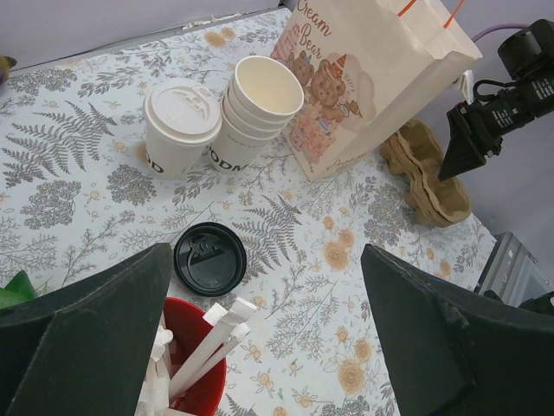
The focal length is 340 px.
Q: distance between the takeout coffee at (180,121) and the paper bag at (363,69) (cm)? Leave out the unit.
23.3
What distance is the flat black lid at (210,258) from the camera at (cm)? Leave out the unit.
42.8
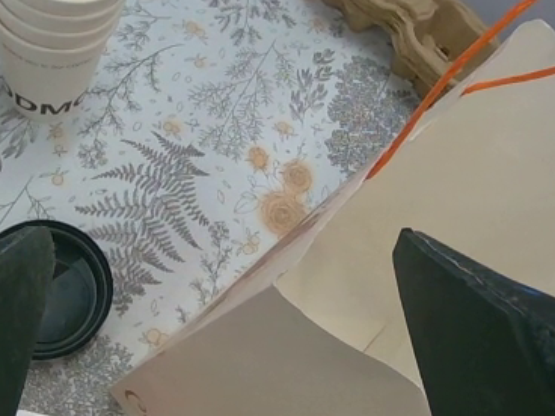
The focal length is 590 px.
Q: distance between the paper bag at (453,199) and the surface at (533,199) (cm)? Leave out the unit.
4.0
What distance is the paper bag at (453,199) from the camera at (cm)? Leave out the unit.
33.1
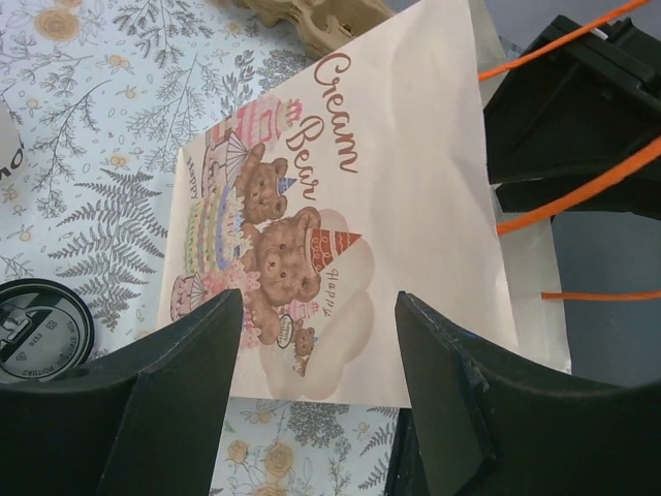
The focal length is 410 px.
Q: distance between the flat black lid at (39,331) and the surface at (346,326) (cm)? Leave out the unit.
28.6
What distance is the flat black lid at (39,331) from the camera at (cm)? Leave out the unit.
33.3
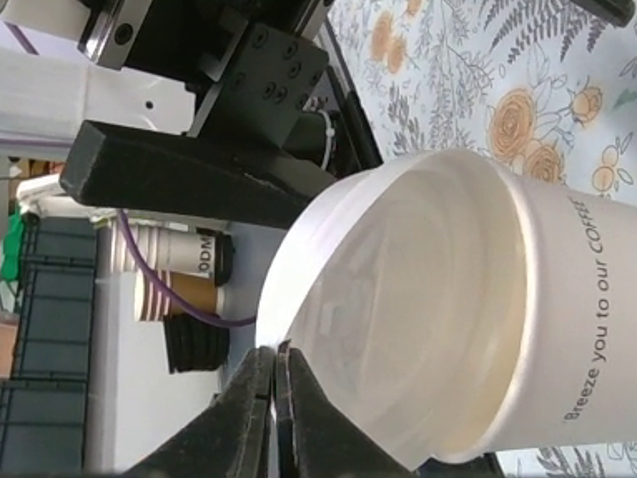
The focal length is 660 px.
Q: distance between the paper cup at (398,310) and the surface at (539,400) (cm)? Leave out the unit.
4.0
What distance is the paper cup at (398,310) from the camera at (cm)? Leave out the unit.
15.5
